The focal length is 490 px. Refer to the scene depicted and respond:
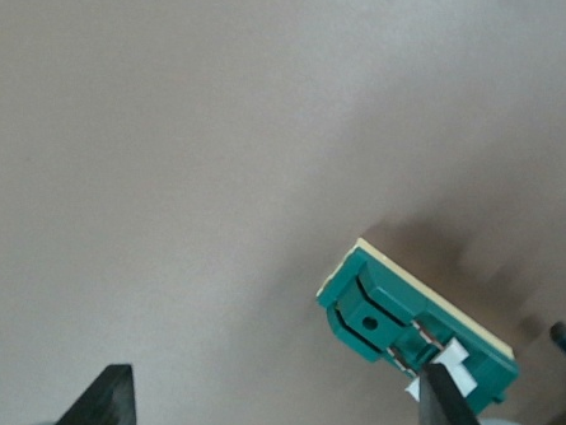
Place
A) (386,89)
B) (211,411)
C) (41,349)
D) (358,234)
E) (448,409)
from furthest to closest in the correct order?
(41,349) > (211,411) > (358,234) > (386,89) > (448,409)

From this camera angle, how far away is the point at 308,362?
1.117 feet

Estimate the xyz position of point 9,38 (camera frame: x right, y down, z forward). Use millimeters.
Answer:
(-185, -118, 338)

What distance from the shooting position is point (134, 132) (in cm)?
33.1

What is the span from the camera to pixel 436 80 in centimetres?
27.6

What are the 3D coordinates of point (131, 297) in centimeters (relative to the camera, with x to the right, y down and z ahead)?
(-10.9, 6.1, 36.3)

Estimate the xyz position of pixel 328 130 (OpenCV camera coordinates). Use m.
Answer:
(0.028, -0.050, 0.298)

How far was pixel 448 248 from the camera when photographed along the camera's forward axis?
0.297 meters

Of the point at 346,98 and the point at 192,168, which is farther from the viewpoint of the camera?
the point at 192,168

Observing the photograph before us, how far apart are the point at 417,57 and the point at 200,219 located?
0.564 feet

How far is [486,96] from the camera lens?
0.271 m

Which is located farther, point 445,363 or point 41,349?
point 41,349

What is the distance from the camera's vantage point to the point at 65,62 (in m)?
0.332

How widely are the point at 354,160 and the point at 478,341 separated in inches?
5.08

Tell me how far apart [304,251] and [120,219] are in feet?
0.434

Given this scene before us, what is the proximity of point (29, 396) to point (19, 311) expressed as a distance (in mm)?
76

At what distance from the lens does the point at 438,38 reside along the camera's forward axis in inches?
10.65

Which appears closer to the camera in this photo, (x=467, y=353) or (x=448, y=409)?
(x=448, y=409)

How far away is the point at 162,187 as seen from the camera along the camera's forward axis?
1.101ft

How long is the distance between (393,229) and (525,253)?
0.260 feet

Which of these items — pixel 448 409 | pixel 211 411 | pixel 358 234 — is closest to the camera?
pixel 448 409

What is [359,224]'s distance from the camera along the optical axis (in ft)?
1.009

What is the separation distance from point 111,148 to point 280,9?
14.7 centimetres
